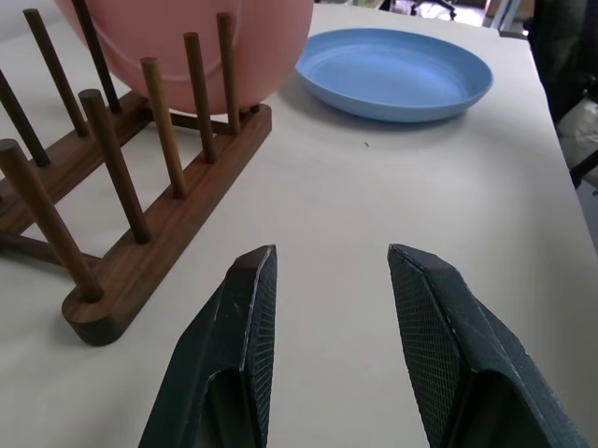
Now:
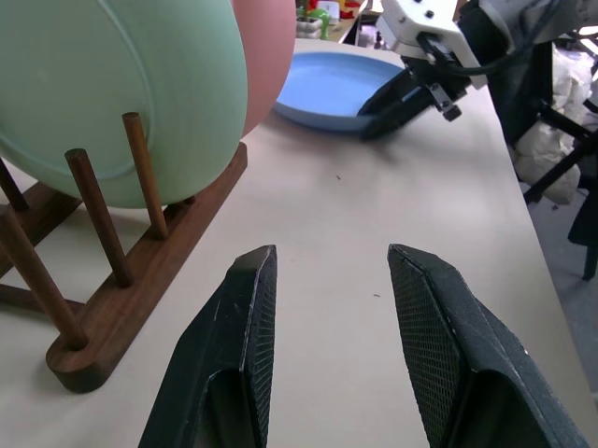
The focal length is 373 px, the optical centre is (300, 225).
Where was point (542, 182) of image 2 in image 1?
[583, 165]
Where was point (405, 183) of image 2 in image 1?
[437, 152]
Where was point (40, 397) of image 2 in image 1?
[57, 346]
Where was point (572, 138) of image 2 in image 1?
out of view
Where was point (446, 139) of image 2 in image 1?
[484, 109]
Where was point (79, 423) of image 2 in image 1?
[94, 374]
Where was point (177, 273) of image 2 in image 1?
[196, 233]
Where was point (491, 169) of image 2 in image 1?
[533, 141]
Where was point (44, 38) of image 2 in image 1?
out of view
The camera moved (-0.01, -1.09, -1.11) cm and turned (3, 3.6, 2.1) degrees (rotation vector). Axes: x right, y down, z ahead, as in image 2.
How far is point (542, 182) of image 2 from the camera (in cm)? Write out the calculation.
Match in image 1: (583, 165)
Lens distortion: small
Without the rotation = (583, 165) rotated by (-3, -3.6, -2.1) degrees = (544, 178)
Disparity in y = 178 − 182 = -4 px, too small to triangulate
Estimated depth ≈ 105.9 cm
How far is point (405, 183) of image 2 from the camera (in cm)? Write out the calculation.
Match in image 1: (437, 152)
Lens distortion: small
Without the rotation = (437, 152) rotated by (-3, -3.6, -2.1) degrees = (408, 169)
Disparity in y = 169 − 183 = -14 px
Pixels from centre = 169 − 225 = -56 px
Depth = (focal length × move down − pixels from centre × move ahead) ÷ disparity = (373 × (-1.09) − (-56) × (-1.11)) ÷ (-14) = (-406.57 − 62.16) ÷ (-14) = -468.73 ÷ (-14) = 33.5 cm
